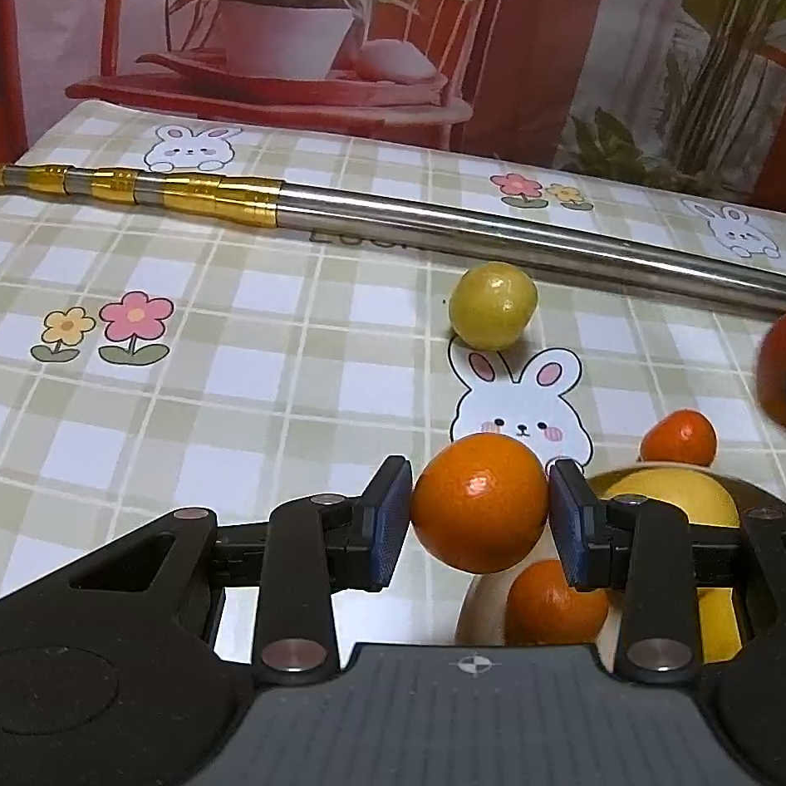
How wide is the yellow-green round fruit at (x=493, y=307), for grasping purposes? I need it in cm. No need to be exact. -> Looks like 4 centimetres.
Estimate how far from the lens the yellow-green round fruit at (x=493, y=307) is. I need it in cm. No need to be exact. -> Approximately 30 centimetres.
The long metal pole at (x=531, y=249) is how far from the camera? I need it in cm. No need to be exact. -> That's 37 centimetres.
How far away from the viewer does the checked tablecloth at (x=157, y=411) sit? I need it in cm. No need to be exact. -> Depth: 25 centimetres.
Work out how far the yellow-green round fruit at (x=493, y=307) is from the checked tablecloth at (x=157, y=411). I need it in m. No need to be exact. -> Around 0.16 metres.
